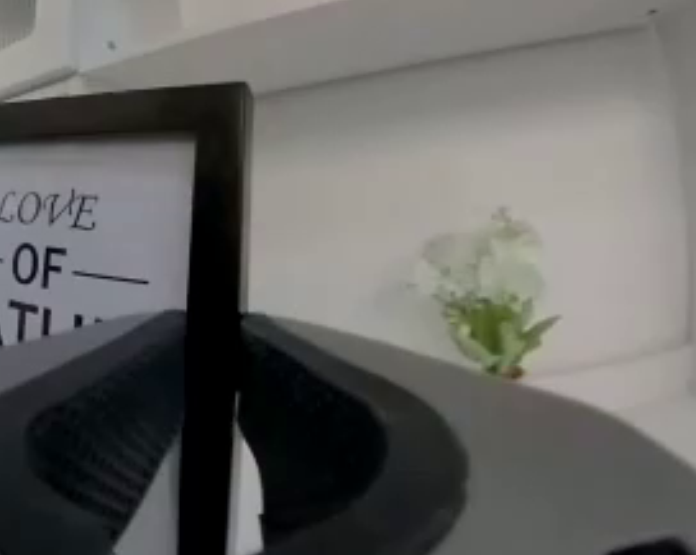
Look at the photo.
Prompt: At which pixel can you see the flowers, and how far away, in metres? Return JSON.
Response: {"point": [490, 282], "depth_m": 0.353}

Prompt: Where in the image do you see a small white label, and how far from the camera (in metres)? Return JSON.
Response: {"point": null, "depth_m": null}

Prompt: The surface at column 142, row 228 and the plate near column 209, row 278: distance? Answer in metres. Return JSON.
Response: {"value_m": null}

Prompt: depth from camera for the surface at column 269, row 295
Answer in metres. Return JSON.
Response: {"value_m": 0.583}

